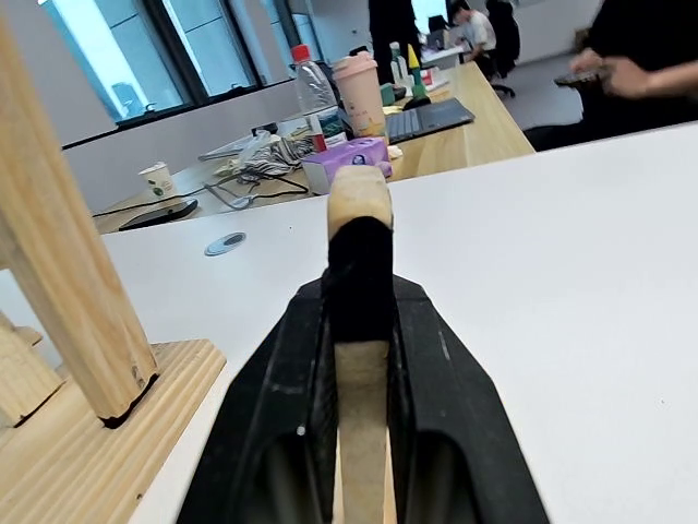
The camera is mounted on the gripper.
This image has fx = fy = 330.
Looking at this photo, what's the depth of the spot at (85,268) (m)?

0.166m

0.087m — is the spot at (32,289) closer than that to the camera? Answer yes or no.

no

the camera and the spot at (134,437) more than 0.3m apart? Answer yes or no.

no

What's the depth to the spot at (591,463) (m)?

0.134m

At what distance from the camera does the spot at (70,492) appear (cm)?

15.6cm

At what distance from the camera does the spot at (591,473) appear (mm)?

131mm

